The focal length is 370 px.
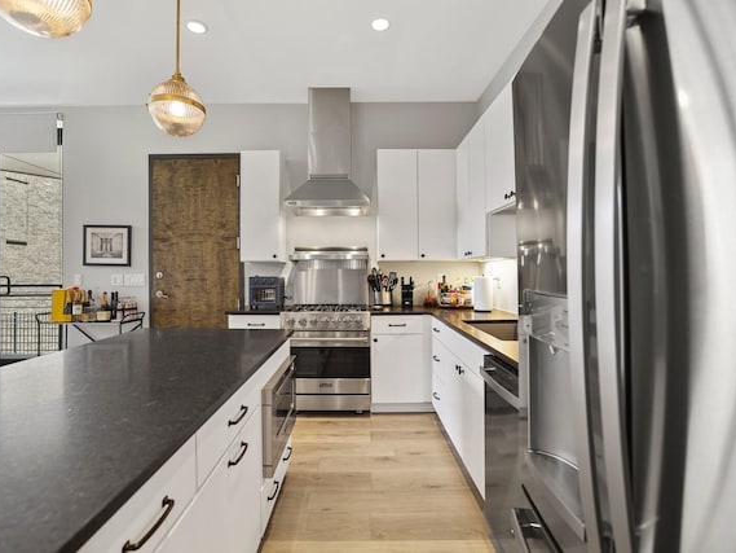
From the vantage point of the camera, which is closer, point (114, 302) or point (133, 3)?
point (133, 3)

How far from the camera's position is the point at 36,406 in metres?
0.90

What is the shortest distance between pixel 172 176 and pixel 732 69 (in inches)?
165

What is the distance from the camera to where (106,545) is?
56cm

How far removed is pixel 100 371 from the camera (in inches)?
47.9

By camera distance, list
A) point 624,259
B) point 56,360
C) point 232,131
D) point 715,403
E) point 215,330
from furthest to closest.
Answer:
point 232,131 → point 215,330 → point 56,360 → point 624,259 → point 715,403

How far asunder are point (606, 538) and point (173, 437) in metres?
0.78

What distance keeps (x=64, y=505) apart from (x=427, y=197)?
3.31 meters

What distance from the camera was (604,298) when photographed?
20.4 inches

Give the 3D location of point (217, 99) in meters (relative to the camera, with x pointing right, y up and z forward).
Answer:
(-1.52, 1.79, 3.66)

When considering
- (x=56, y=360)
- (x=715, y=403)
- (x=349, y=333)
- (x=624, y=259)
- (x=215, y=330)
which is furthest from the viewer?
(x=349, y=333)

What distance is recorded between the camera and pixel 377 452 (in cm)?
256

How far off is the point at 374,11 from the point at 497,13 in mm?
849

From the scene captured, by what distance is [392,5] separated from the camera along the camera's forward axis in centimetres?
246

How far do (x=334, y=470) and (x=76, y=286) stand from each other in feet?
10.8

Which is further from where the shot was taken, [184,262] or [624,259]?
[184,262]

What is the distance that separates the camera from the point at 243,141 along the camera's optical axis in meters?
3.78

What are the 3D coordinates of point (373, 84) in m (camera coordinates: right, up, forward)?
(0.05, 1.81, 3.47)

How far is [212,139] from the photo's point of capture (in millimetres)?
3754

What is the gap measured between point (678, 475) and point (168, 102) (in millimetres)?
2251

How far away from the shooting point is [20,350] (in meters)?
3.81

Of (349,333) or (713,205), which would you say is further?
(349,333)

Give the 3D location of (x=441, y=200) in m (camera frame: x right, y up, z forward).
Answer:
(0.69, 0.72, 3.48)
